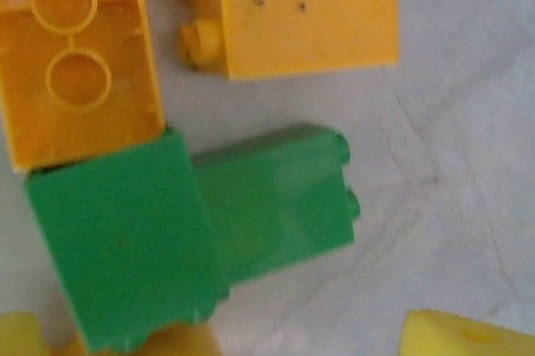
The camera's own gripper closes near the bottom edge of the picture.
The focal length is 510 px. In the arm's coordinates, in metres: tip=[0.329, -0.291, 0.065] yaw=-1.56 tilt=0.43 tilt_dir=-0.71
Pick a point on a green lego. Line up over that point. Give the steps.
Green lego: pixel (279, 202)
Where the gripper would land: (198, 304)
Offset right in the image ≈ 0.024 m
Offset up in the image ≈ 0.017 m
Image right, in the arm's axes = (cos(yaw), sin(yaw)) = (cos(-1.56), sin(-1.56)) = (0.011, -1.000)
Image up, in the arm's axes = (-sin(yaw), cos(yaw)) = (1.000, 0.011)
Move = offset right × image right + offset up × image up = 0.024 × (0.011, -1.000) + 0.017 × (1.000, 0.011) = (0.017, -0.024) m
New position = tip + move = (0.329, -0.291) + (0.017, -0.024) = (0.346, -0.315) m
Length of the move = √(0.017² + (-0.024)²) = 0.029 m
Lined up already (within 0.02 m)? 0.029 ≥ 0.02, so no
